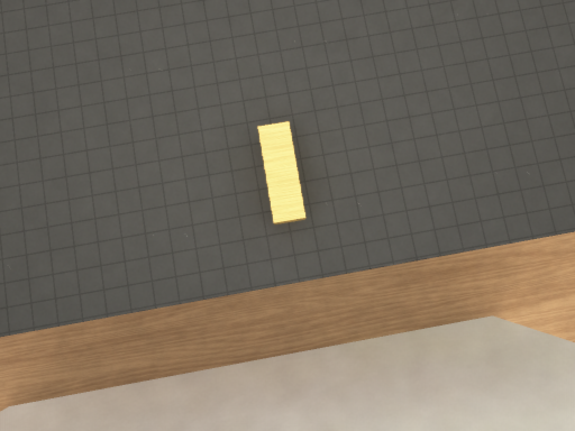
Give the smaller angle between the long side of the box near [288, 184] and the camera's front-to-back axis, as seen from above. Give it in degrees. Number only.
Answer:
11
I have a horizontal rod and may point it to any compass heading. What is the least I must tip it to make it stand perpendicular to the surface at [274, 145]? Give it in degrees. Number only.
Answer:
90
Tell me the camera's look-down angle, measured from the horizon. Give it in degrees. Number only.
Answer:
84
